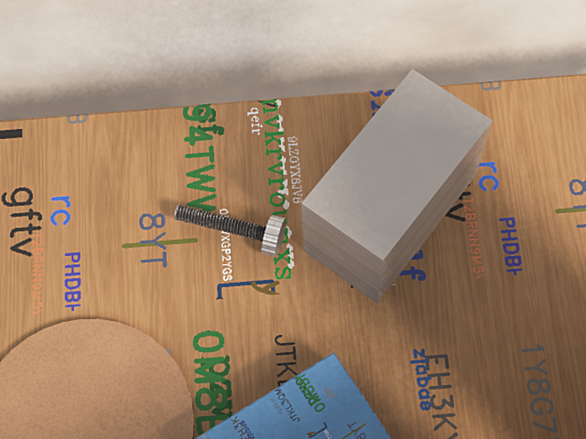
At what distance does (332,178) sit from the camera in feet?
1.59

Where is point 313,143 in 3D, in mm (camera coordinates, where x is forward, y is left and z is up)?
(558, -10, 38)

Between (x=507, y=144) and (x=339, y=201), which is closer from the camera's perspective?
(x=339, y=201)

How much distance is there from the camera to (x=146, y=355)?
0.52m

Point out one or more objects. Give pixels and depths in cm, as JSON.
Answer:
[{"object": "bolt", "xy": [238, 227], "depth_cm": 53.0}]

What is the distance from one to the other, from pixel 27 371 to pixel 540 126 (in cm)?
27.4

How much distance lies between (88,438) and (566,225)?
9.64 inches

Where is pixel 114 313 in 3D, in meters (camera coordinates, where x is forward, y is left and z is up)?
(0.529, 0.084, -0.044)

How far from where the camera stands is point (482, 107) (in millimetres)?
563

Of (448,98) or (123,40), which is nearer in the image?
(448,98)

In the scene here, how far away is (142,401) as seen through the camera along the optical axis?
0.51 meters

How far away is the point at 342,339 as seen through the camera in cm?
52.1

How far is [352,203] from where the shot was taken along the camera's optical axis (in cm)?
48.0

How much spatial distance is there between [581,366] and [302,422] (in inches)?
5.25

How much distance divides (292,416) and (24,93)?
0.28 meters

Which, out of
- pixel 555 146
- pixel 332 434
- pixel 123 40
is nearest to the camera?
pixel 332 434

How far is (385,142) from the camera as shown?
490 mm

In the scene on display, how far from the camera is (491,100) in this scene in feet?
1.85
